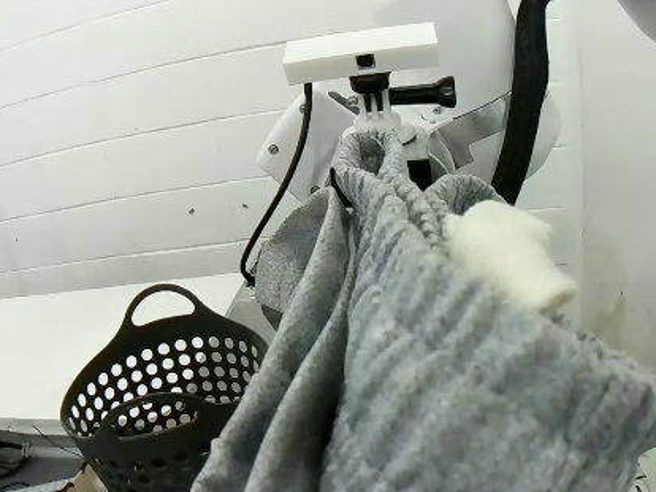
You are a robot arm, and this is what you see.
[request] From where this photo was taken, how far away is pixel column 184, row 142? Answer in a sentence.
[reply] From the viewpoint of this photo, pixel column 184, row 142 is 1.68 metres away.
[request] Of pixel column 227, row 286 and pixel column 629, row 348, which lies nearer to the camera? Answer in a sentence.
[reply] Between pixel column 629, row 348 and pixel column 227, row 286, the nearer to the camera turns out to be pixel column 227, row 286.
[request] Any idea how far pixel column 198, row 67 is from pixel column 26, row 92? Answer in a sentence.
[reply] The direct distance between pixel column 198, row 67 and pixel column 26, row 92 works out to 0.58 metres.
